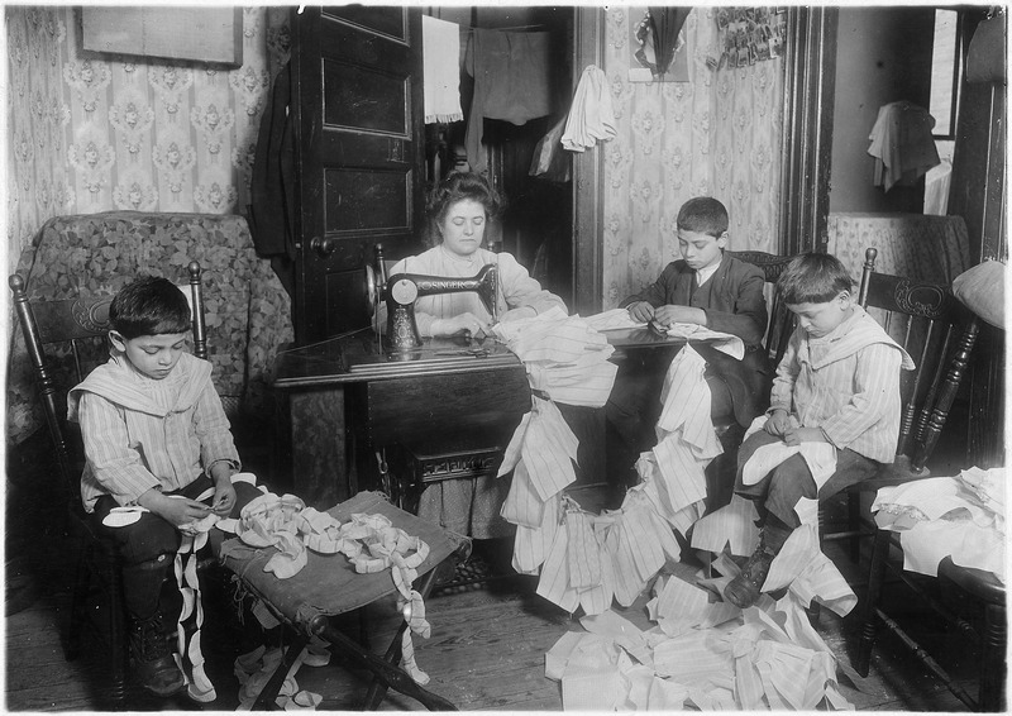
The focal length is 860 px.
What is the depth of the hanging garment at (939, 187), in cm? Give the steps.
Endpoints: (941, 160), (936, 215)
Actual size ≈ 35.3 cm
Size in the image = √((941 - 936)² + (215 - 160)²) = 55 px
Depth = focal length · actual size / size in the image = 860 · 35.3 / 55 = 552.0 cm
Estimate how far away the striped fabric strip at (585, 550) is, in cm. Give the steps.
Endpoints: (578, 509), (583, 591)
Actual size ≈ 25.5 cm
Size in the image = √((583 - 578)² + (591 - 509)²) = 82 px
Depth = focal length · actual size / size in the image = 860 · 25.5 / 82 = 267.4 cm
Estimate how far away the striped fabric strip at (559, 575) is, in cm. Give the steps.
Endpoints: (559, 529), (573, 612)
Actual size ≈ 25.6 cm
Size in the image = √((573 - 559)² + (612 - 529)²) = 84 px
Depth = focal length · actual size / size in the image = 860 · 25.6 / 84 = 262.1 cm
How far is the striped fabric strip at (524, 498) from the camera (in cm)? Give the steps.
Endpoints: (521, 461), (521, 526)
Actual size ≈ 19.3 cm
Size in the image = 526 - 461 = 65 px
Depth = focal length · actual size / size in the image = 860 · 19.3 / 65 = 255.4 cm
